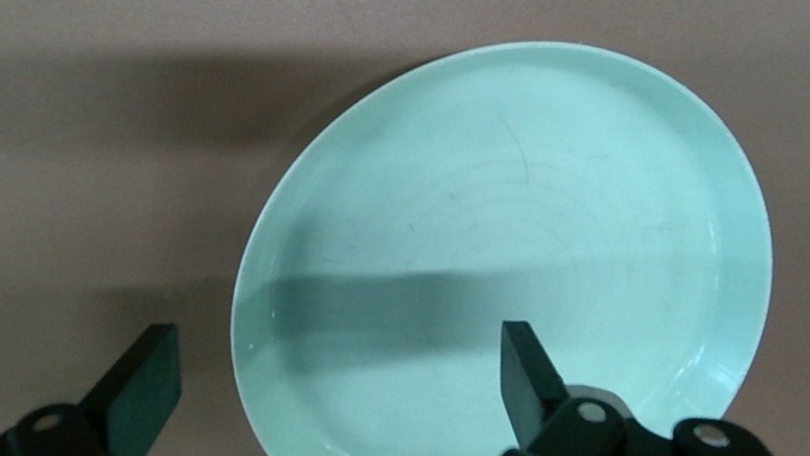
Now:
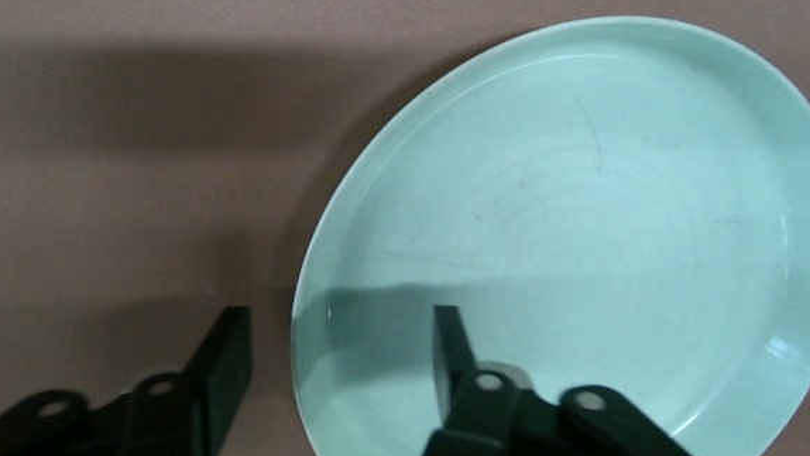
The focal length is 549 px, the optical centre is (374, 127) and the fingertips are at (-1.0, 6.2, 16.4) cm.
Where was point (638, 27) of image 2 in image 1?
[554, 51]
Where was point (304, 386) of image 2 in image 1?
[244, 375]
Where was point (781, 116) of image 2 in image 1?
[698, 130]
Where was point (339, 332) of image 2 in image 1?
[281, 328]
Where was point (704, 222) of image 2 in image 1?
[634, 229]
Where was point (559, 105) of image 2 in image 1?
[484, 122]
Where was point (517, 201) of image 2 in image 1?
[448, 212]
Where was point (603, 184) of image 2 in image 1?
[531, 194]
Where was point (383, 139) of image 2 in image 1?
[312, 155]
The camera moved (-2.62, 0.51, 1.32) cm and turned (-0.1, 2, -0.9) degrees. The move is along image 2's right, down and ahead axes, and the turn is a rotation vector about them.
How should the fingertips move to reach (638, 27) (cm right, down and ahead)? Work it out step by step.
Same point in image 1: (554, 51)
Lens distortion: small
Corrected for the turn = (554, 51) rotated by (0.1, -2, 0.9) degrees = (534, 54)
Disparity in x = 534 - 638 = -104 px
Pixels from centre = 534 - 374 = 160 px
Depth = (focal length · move right - pixels from centre · move ahead) / disparity = (549 · (-2.62) - 160 · 1.32) / (-104) = (-1438.38 - 211.2) / (-104) = -1649.58 / (-104) = 15.9 cm
Right of the camera = (x - centre x) · depth / focal length = (638 - 374) · 15.9 / 549 = 7.6 cm
Down from the camera = (y - centre y) · depth / focal length = (27 - 127) · 15.9 / 549 = -2.9 cm
From the fingertips = (right, down, depth) - fingertips = (7.6, -2.9, 15.9) - (-1.0, 6.2, 16.4) = (8.6, -9.1, -0.5) cm
Is that point where the fingertips would close? no
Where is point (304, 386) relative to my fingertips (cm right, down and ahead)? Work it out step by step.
Same point in image 1: (244, 375)
Lens distortion: small
Corrected for the turn = (244, 375) rotated by (0.1, -2, 0.9) degrees = (220, 374)
Disparity in x = 220 - 304 = -84 px
Pixels from centre = 220 - 374 = -154 px
Depth = (focal length · move right - pixels from centre · move ahead) / disparity = (549 · (-2.62) - (-154) · 1.32) / (-84) = (-1438.38 - (-203.28)) / (-84) = -1235.1 / (-84) = 14.7 cm
Right of the camera = (x - centre x) · depth / focal length = (304 - 374) · 14.7 / 549 = -1.9 cm
Down from the camera = (y - centre y) · depth / focal length = (386 - 127) · 14.7 / 549 = 6.9 cm
From the fingertips = (right, down, depth) - fingertips = (-1.9, 6.9, 14.7) - (-1.0, 6.2, 16.4) = (-0.9, 0.7, -1.7) cm
Is that point where the fingertips would close? yes
